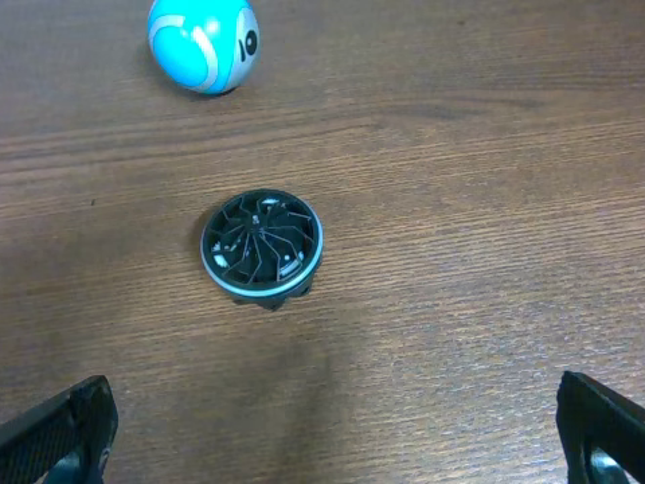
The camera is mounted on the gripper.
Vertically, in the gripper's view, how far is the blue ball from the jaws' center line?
Jog 7.6 centimeters up.
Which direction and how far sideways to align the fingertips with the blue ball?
About 6.2 centimeters left.
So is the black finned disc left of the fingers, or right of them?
Left!
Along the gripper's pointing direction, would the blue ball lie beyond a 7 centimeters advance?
yes
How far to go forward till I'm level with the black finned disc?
Something like 9.4 centimeters.
